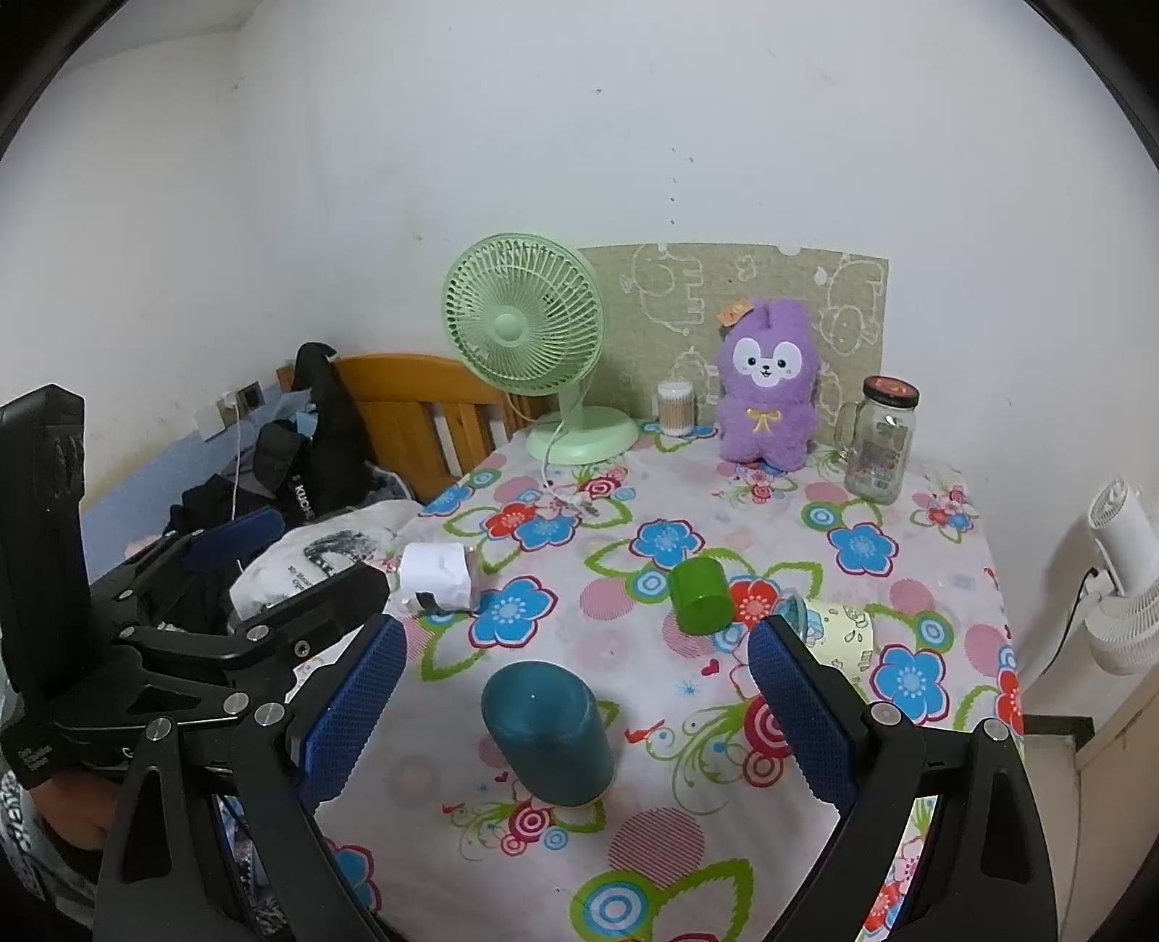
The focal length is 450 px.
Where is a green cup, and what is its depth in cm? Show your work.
Pixel: (702, 603)
Edge pixels: (673, 603), (728, 589)
Size in the image = √((728 − 673)² + (603 − 589)²) = 57 px
Physical size ≈ 4.5 cm
Distance = focal length × physical size ÷ size in the image = 450 × 4.5 ÷ 57 = 35.5 cm
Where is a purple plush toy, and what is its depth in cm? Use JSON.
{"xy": [766, 361], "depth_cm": 50.8}
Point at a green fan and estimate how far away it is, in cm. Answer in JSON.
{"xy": [521, 299], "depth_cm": 47.8}
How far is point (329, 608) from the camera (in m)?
0.113
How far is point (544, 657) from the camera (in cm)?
35.9
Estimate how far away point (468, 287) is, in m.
0.498
